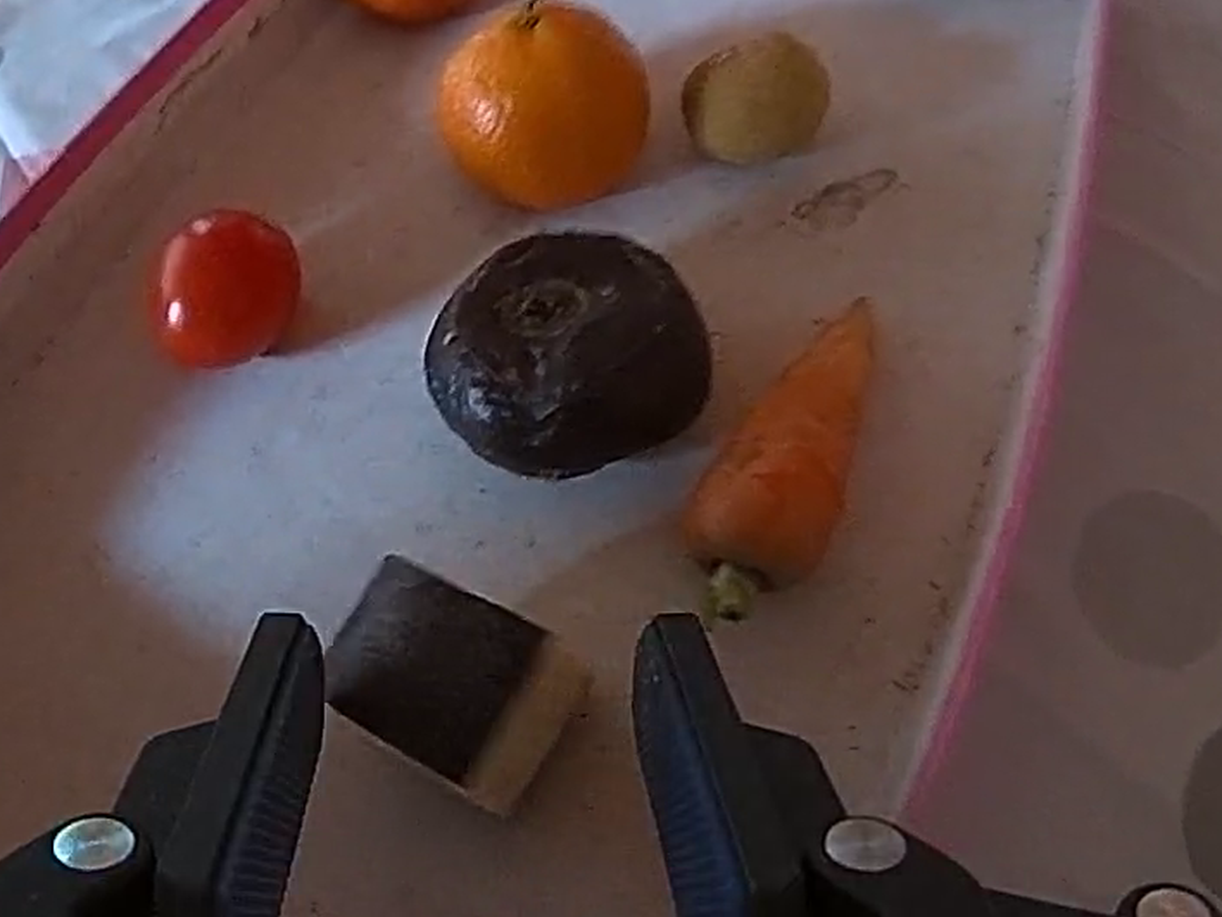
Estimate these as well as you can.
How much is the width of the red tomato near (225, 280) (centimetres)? I'd say 2.7 cm.
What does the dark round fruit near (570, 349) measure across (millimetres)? Close to 43 mm.
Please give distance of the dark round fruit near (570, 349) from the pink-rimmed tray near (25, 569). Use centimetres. Best guess: 10.9 cm.
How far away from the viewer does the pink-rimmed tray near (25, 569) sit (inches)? Looks like 7.2 in.
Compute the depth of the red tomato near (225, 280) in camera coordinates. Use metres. 0.186 m or so.
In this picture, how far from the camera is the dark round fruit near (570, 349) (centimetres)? About 15.9 cm.
